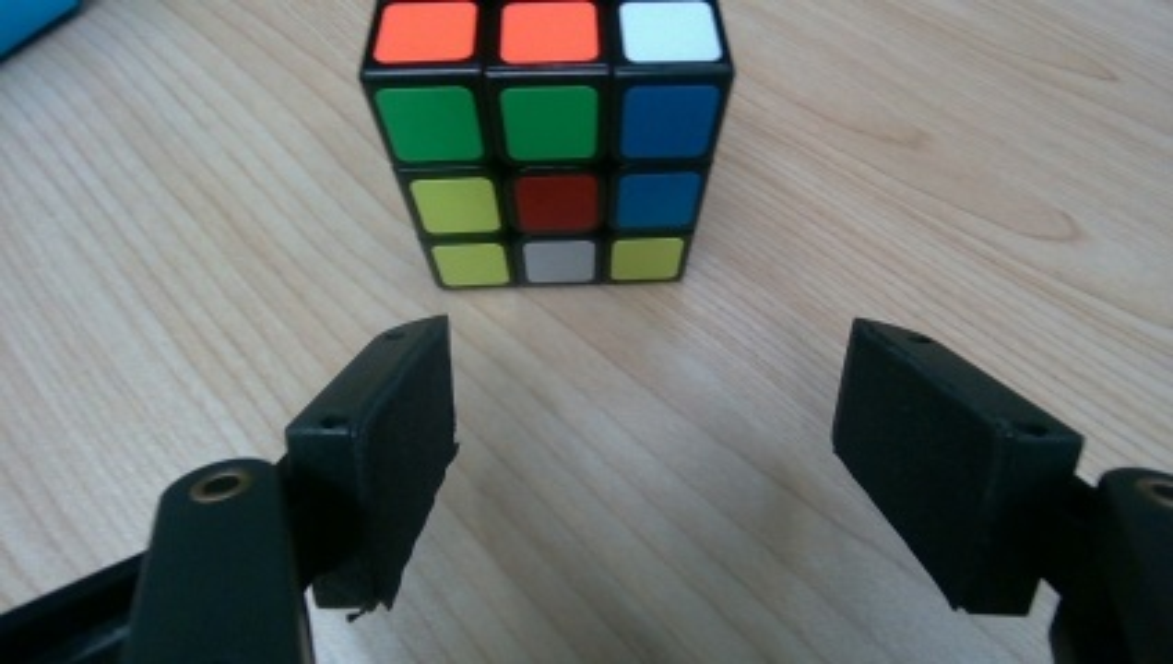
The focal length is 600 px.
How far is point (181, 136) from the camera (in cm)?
15.9
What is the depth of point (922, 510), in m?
0.075
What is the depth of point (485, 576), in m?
0.106
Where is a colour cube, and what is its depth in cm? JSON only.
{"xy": [549, 103], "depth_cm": 9.2}
